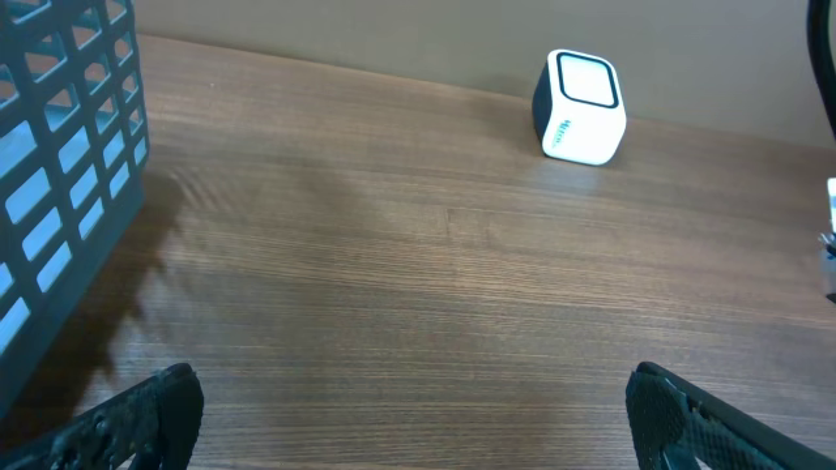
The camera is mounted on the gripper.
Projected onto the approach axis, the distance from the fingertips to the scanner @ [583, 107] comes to 0.411 metres.
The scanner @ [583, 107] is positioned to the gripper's right.
